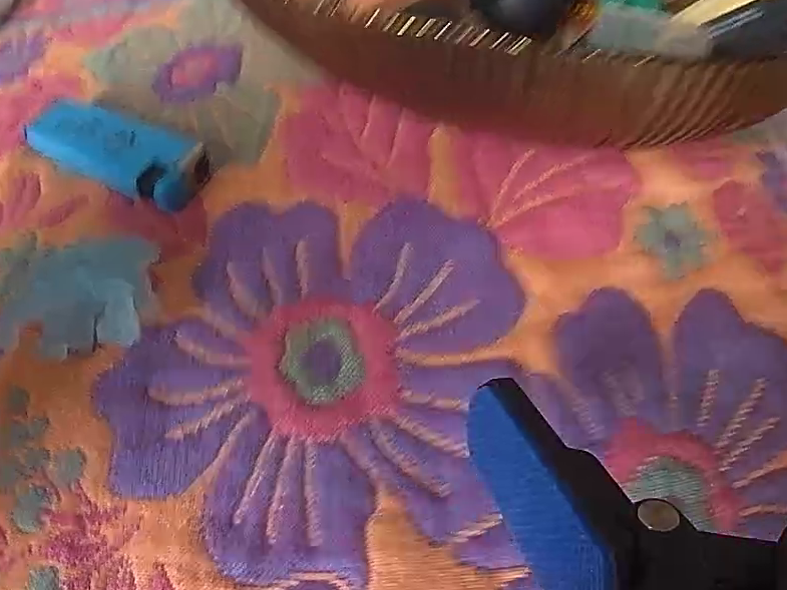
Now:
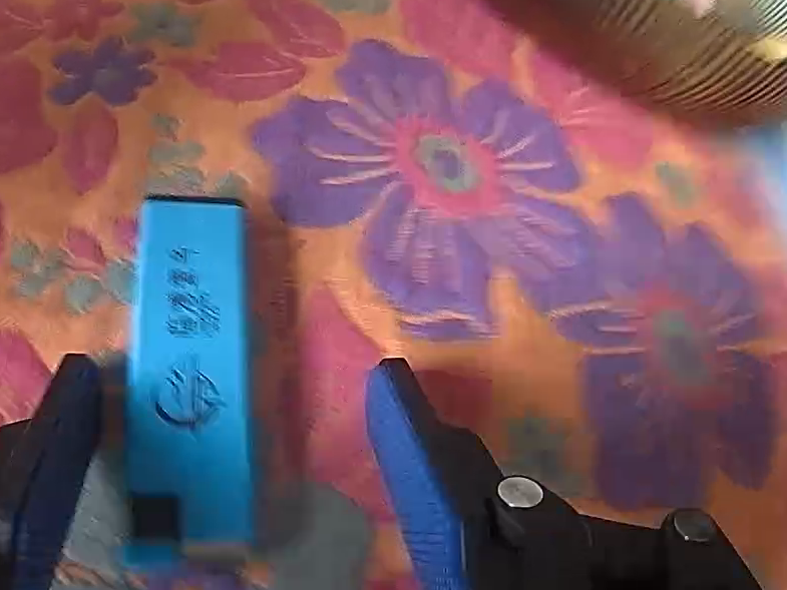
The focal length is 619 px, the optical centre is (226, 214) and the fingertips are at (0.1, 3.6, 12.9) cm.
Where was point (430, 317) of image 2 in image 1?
[279, 585]
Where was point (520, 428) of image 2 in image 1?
out of view
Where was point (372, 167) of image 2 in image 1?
[221, 402]
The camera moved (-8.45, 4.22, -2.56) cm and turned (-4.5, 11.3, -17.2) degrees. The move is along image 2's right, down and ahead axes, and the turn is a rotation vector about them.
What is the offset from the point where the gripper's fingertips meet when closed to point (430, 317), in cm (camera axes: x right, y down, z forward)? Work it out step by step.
Match in image 1: (279, 585)
Lens distortion: large, but it has little effect on this depth
With the camera's turn undone = (279, 585) rotated by (4.5, -11.3, 17.2) degrees = (56, 510)
Parallax in x = 56 - 430 = -374 px
Pixels from centre = 56 - 226 = -170 px
Depth = (focal length * move right - pixels from centre * move ahead) / parallax = (619 * (-8.45) - (-170) * (-2.56)) / (-374) = (-5230.55 - 435.2) / (-374) = -5665.75 / (-374) = 15.1 cm
Right of the camera ≈ 5.2 cm
Down from the camera ≈ 2.6 cm
From the fingertips = (right, down, depth) - fingertips = (5.2, 2.6, 15.1) - (0.1, 3.6, 12.9) = (5.1, -1.0, 2.2) cm
Between the fingers? no
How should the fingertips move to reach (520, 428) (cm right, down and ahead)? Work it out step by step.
Match in image 1: out of view, so can't triangulate
Estimated depth ≈ 12.7 cm
Right of the camera ≈ 6.9 cm
Down from the camera ≈ 5.0 cm
From the fingertips = (right, down, depth) - fingertips = (6.9, 5.0, 12.7) - (0.1, 3.6, 12.9) = (6.8, 1.4, -0.2) cm
Between the fingers? no
